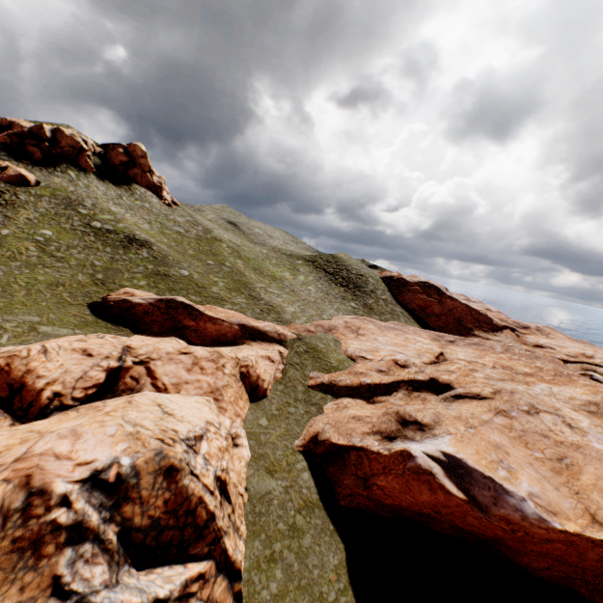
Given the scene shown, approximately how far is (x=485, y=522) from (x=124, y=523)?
17.3 m

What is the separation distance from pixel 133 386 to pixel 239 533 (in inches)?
422

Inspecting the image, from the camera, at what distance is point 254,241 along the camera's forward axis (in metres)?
72.1

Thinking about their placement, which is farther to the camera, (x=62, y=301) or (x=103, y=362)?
(x=62, y=301)

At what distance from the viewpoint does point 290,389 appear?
27.1 m

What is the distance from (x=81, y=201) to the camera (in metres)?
41.4

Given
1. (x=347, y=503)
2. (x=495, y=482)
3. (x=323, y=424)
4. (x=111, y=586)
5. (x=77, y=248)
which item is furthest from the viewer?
(x=77, y=248)

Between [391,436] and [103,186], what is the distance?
176 ft

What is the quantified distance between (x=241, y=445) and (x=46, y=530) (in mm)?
11893

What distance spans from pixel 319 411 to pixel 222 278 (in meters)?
23.2

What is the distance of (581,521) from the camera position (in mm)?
16175

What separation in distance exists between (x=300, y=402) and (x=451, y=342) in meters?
29.6

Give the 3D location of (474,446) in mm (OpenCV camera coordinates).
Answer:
(10519, 8809, 18763)

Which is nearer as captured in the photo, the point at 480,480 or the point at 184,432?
the point at 184,432

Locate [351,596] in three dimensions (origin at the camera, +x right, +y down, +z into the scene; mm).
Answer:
(2442, 14311, 15011)

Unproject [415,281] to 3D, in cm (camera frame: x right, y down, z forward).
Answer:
(2315, -409, 6251)

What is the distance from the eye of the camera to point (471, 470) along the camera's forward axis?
56.7 ft

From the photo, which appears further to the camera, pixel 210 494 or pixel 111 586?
pixel 210 494

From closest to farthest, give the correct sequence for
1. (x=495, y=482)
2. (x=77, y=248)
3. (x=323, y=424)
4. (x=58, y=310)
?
(x=495, y=482) → (x=323, y=424) → (x=58, y=310) → (x=77, y=248)

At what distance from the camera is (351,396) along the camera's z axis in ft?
89.8

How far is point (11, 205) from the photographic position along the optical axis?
34817 millimetres

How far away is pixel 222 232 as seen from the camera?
61.6 m

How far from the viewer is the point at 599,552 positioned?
15.6 meters
